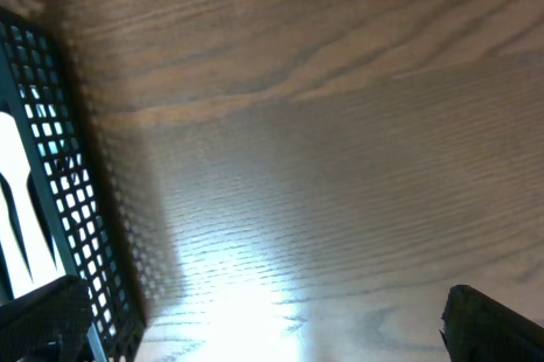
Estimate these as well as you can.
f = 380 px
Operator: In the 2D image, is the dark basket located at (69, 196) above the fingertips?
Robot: Yes.
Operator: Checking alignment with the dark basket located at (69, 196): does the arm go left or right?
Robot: Going by the photo, left.
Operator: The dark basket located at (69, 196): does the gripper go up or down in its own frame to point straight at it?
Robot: Shift down.
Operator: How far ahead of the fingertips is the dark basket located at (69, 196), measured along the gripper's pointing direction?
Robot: 14.9 cm in the pointing direction.
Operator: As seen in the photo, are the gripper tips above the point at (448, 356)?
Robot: Yes.
